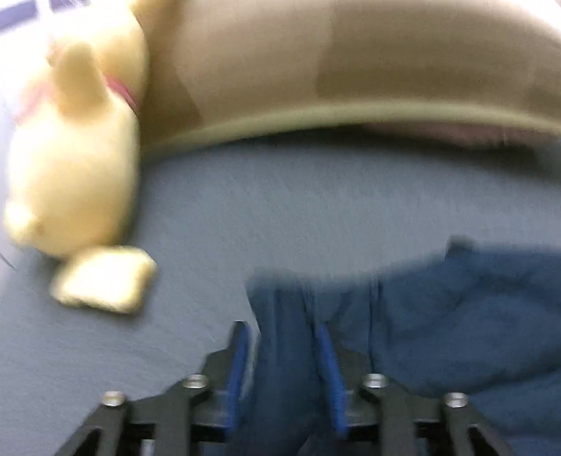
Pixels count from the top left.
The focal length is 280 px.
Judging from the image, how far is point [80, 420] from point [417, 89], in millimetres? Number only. 453
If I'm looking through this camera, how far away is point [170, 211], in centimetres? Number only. 28.1
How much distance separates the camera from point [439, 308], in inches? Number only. 6.4
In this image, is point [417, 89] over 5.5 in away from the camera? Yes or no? yes
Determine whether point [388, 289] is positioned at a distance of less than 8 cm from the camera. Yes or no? no
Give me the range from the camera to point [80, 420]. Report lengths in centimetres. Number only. 12.9
